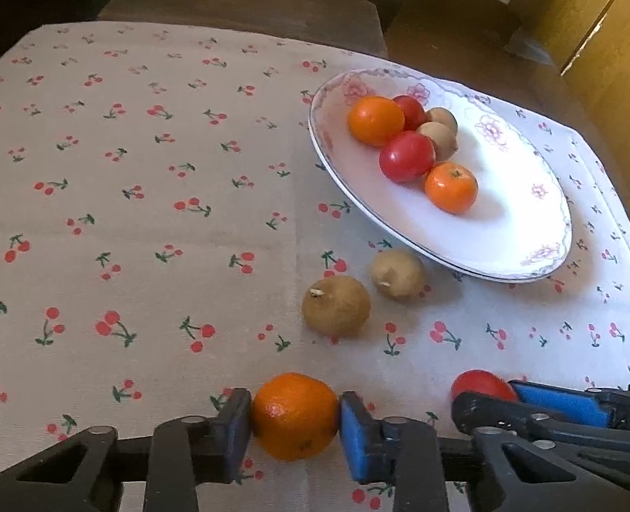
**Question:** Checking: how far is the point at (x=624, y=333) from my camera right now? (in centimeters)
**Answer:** 26.0 cm

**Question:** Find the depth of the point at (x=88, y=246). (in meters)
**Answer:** 0.188 m

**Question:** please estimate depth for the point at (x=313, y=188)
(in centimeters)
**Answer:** 25.2 cm

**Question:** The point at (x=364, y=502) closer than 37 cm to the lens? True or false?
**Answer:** true

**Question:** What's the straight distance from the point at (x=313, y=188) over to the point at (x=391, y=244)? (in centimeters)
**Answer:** 5.6 cm

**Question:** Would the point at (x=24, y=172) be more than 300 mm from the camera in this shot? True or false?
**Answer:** false

